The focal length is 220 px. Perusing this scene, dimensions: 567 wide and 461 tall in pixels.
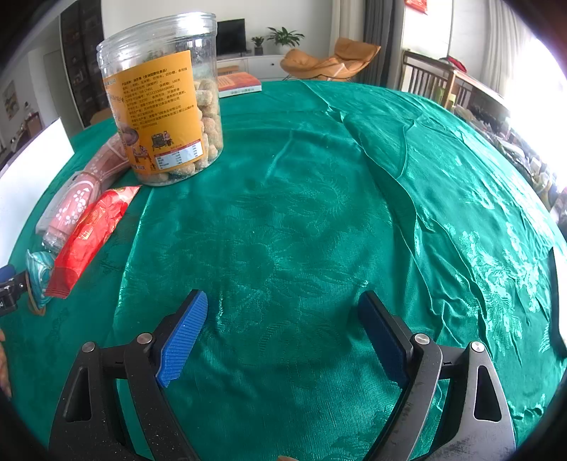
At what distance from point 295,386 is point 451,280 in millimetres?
107

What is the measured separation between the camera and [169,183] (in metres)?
0.16

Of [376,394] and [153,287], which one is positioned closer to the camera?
[376,394]

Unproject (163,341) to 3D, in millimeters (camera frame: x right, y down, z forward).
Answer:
(-42, 38, 64)

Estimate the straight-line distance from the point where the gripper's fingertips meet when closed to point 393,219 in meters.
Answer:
0.09

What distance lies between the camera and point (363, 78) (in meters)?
1.93

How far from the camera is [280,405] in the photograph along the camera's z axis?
70mm

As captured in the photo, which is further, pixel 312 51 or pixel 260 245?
pixel 312 51

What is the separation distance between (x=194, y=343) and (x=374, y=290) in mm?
90

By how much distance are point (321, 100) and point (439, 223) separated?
10.33 inches

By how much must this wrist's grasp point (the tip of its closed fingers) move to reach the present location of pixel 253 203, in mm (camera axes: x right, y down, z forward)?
(-20, -58, 15)

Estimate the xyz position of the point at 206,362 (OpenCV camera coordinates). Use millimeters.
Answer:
(-34, 57, 82)

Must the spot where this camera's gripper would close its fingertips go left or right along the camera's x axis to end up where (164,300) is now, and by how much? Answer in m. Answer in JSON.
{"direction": "left", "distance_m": 0.063}

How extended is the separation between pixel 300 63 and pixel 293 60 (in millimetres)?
74

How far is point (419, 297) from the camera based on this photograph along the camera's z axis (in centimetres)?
9.8

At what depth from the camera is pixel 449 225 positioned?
130mm

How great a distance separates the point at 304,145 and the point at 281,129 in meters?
0.04

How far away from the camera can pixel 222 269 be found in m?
0.11

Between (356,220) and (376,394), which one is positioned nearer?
(376,394)

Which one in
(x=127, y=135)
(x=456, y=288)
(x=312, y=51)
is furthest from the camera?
(x=312, y=51)

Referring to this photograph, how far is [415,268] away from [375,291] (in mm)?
31

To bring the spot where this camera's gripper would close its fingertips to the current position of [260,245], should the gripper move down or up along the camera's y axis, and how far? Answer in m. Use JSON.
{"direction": "up", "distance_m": 0.031}

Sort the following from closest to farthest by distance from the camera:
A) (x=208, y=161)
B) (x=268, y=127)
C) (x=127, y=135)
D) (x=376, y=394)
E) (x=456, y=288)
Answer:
(x=376, y=394) → (x=456, y=288) → (x=127, y=135) → (x=208, y=161) → (x=268, y=127)

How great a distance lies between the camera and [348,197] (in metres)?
0.15

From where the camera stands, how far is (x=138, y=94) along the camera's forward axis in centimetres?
9.7

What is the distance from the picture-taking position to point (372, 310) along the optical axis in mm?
83

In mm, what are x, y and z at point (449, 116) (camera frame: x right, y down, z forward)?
(404, -286, 351)
